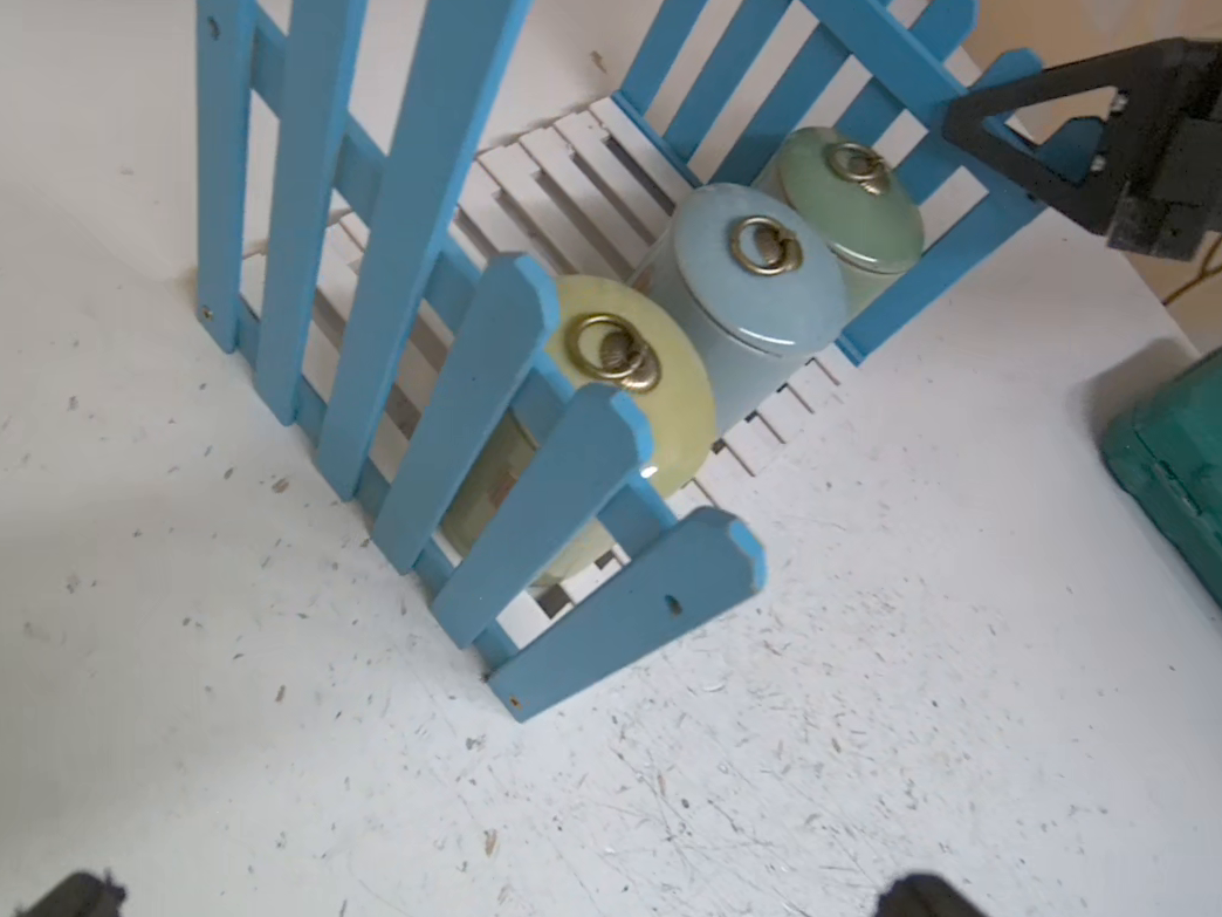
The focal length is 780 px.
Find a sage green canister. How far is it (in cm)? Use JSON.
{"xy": [825, 176], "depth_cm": 34.6}
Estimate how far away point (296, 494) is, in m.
0.312
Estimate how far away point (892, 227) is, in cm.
35.2
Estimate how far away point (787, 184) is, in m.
0.350
